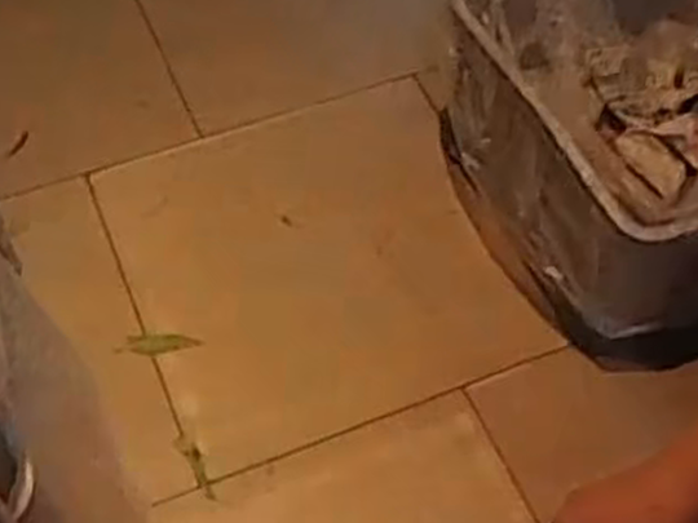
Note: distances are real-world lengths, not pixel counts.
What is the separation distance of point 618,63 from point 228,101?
3.165 ft

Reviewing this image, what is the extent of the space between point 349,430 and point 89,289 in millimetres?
462

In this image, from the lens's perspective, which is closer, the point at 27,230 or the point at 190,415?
the point at 190,415

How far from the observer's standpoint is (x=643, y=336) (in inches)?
58.80

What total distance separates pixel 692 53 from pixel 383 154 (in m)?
0.544

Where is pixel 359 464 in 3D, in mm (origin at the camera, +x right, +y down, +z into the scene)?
(15, 285, 1439)

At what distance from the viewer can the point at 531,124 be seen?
1.426 metres

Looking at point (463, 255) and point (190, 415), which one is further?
point (463, 255)

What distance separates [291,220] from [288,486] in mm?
469

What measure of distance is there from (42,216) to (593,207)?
878 millimetres

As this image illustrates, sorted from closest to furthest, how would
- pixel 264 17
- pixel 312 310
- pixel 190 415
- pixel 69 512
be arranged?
pixel 69 512 < pixel 190 415 < pixel 312 310 < pixel 264 17

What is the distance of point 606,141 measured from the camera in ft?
4.645

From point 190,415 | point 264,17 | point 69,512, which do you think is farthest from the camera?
point 264,17

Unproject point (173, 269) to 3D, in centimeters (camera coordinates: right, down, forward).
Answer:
(-27.9, 1.2, 163.3)

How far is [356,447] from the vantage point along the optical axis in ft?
4.767

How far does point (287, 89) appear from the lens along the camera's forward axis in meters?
2.206

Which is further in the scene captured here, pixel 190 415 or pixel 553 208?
pixel 190 415

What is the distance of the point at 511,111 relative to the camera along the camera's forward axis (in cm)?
143.1

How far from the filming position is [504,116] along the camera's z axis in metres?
1.430

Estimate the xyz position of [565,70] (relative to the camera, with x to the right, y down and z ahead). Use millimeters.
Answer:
(309, -273, 1471)

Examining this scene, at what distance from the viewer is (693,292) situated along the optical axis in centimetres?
142.1

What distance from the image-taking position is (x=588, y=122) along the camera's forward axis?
1.430 meters

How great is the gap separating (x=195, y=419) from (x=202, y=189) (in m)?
0.411
